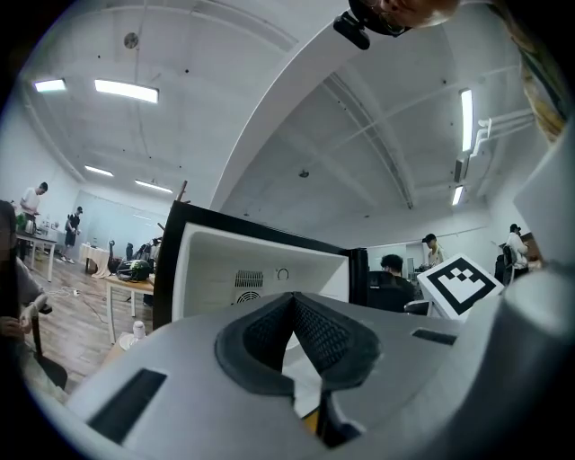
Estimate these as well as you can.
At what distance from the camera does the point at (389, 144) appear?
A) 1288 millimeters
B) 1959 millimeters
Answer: B
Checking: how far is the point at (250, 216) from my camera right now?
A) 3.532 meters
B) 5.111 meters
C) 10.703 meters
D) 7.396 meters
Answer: B
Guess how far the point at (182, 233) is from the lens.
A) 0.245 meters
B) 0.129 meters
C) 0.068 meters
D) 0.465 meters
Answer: B
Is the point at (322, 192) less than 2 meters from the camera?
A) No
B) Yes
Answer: A
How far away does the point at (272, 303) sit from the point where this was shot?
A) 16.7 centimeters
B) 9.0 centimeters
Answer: B
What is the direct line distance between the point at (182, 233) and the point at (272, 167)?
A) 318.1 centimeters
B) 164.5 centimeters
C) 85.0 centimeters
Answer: A
